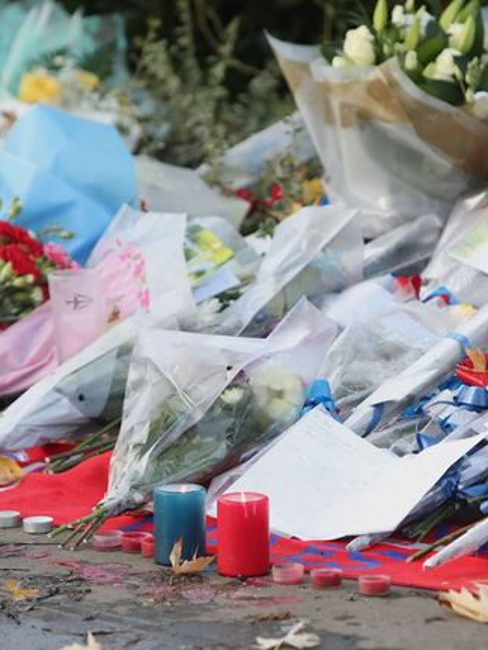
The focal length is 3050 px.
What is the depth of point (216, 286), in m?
8.21
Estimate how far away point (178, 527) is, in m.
6.05
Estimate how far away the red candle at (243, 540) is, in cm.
590.2
